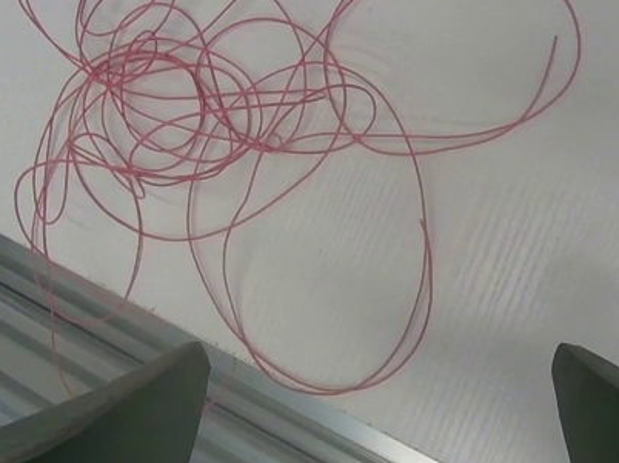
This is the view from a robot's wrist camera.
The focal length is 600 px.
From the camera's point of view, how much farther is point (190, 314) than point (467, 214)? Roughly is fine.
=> 6 cm.
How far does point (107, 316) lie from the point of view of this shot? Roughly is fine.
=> 36 cm.
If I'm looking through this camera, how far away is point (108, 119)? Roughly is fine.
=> 37 cm.
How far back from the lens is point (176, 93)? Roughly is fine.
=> 35 cm.
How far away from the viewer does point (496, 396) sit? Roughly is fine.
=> 27 cm.
